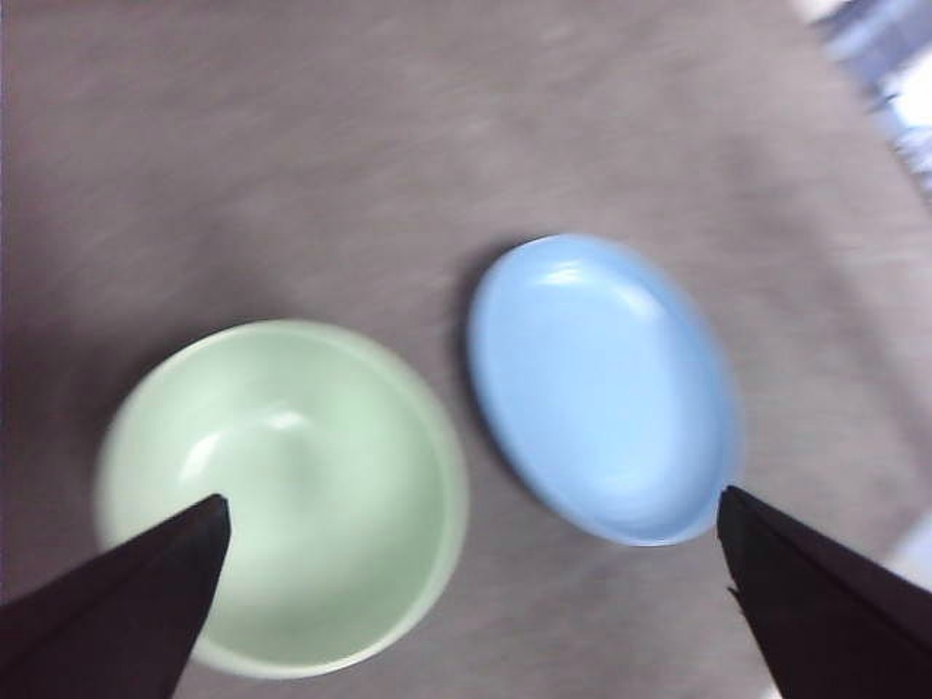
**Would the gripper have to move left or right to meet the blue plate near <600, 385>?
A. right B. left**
A

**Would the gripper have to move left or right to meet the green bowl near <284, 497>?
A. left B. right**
A

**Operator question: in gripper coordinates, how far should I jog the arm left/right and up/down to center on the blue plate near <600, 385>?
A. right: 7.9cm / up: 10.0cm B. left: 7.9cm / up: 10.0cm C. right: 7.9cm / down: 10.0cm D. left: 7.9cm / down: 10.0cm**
C

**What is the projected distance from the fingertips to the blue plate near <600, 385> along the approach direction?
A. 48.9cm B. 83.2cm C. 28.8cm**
C

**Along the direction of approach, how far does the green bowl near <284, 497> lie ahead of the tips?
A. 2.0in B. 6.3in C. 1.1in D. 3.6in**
B

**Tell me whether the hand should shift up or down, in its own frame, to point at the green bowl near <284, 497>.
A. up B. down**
B

